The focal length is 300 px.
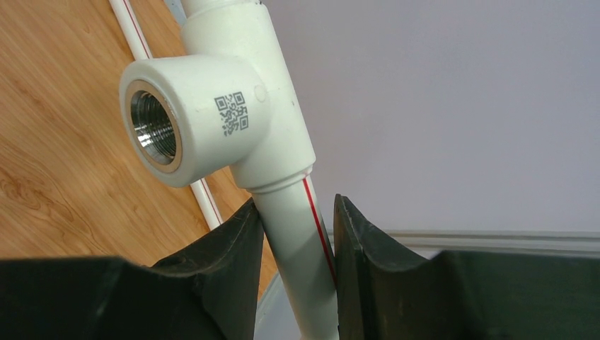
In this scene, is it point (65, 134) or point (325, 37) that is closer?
point (65, 134)

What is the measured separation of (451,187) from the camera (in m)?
0.528

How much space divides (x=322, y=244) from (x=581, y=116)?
1.459ft

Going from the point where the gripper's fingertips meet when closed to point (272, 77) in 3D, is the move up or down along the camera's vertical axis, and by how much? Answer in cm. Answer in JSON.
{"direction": "up", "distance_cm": 4.9}

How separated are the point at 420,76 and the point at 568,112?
0.613 ft

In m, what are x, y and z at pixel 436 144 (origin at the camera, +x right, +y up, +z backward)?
(0.226, 0.039, -0.491)

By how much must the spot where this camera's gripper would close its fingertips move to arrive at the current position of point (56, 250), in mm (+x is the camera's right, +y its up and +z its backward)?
(-287, -82, -216)

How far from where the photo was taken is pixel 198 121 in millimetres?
81

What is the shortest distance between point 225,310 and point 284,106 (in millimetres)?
68

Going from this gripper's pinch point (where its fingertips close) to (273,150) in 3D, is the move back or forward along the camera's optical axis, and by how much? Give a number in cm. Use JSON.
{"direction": "back", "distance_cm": 4.2}

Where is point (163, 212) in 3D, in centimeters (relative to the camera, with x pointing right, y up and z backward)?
(-20.9, -6.9, -47.5)

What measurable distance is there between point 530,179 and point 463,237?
0.160 metres

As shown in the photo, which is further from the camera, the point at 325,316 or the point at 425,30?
the point at 425,30

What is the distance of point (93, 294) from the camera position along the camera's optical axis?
0.107 ft

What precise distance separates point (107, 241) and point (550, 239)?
2.202ft

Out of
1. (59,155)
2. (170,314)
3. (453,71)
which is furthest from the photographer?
(453,71)

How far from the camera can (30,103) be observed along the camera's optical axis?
361 mm

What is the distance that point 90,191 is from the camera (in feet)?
1.313

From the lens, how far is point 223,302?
70mm

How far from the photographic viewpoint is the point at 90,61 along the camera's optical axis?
0.417m

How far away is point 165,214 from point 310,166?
423mm

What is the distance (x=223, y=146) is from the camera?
90mm

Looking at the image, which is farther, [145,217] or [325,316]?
[145,217]

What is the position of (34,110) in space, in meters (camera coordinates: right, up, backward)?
(-0.317, 0.069, -0.363)

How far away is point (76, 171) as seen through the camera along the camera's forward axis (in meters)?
0.389

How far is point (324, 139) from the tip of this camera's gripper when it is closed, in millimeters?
447

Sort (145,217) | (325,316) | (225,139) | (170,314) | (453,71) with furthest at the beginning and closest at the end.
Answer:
(145,217)
(453,71)
(325,316)
(225,139)
(170,314)
